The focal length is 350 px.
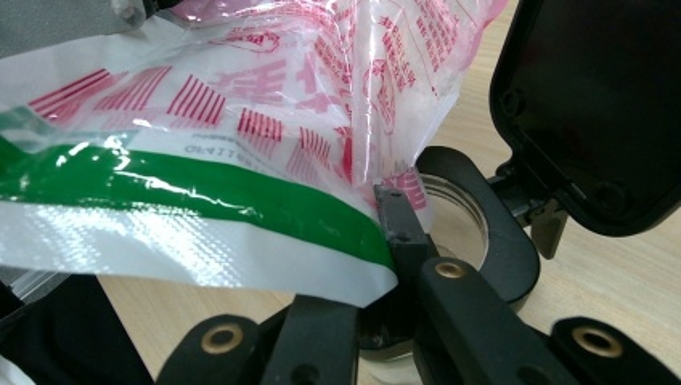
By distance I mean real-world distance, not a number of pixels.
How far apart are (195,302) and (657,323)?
251 millimetres

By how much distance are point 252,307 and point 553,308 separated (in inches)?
6.57

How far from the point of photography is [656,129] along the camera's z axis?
0.275 ft

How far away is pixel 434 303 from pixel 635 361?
0.097 feet

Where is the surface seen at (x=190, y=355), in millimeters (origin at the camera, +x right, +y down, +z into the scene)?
(-23, 25, 53)

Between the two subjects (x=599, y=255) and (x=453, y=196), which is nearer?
(x=453, y=196)

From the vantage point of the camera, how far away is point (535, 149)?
0.408 feet

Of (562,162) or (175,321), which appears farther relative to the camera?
(175,321)

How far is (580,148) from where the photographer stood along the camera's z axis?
0.347ft

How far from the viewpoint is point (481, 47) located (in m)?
0.33

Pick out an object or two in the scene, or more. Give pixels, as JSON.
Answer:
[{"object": "film", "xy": [241, 193]}]

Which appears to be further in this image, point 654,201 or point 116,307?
point 116,307

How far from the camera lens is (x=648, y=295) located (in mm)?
170

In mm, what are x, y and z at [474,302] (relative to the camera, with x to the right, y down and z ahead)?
(24, 20, 62)

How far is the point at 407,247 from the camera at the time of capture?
0.252 ft

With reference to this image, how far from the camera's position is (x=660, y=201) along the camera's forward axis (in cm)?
8.6

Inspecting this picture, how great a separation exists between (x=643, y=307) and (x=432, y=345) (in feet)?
0.53

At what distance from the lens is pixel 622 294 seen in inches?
6.82
